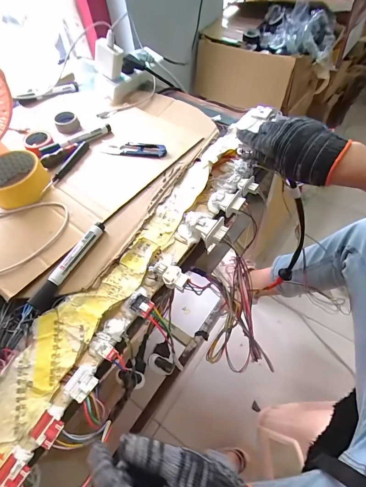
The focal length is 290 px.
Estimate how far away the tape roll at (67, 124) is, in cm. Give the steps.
Edge pixels: (54, 123), (80, 123)
Actual size across the line of sight ≈ 4.9 cm
Apparent size = 80 - 54 = 26 px
Depth = focal length · actual size / apparent size = 290 · 4.9 / 26 = 54.7 cm
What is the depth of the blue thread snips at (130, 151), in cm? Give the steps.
Edge pixels: (102, 148), (166, 151)
Actual size across the line of sight ≈ 10.9 cm
Apparent size = √((166 - 102)² + (151 - 148)²) = 64 px
Depth = focal length · actual size / apparent size = 290 · 10.9 / 64 = 49.4 cm
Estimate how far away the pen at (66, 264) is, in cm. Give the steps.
Edge pixels: (103, 224), (33, 310)
Actual size across the line of sight ≈ 14.1 cm
Apparent size = √((103 - 33)² + (310 - 224)²) = 111 px
Depth = focal length · actual size / apparent size = 290 · 14.1 / 111 = 36.8 cm
